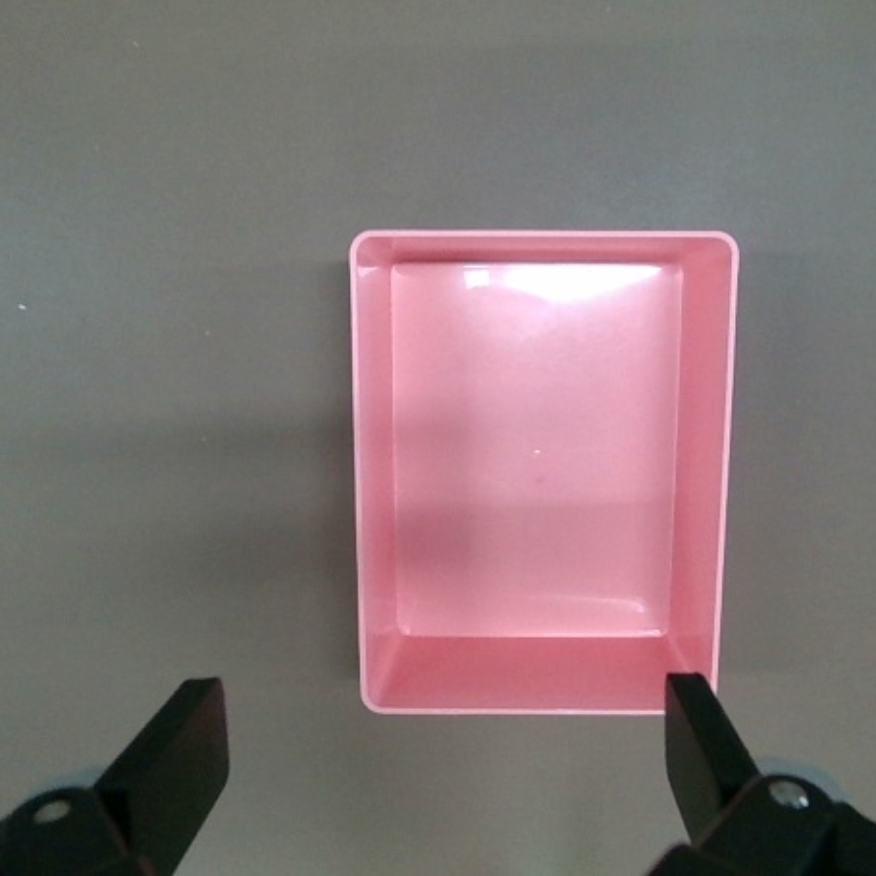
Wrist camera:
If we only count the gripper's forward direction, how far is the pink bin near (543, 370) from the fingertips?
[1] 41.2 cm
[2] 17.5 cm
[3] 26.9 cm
1
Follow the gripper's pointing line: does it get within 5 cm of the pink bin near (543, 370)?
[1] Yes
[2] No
2
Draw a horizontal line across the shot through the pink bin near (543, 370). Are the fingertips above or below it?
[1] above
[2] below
2
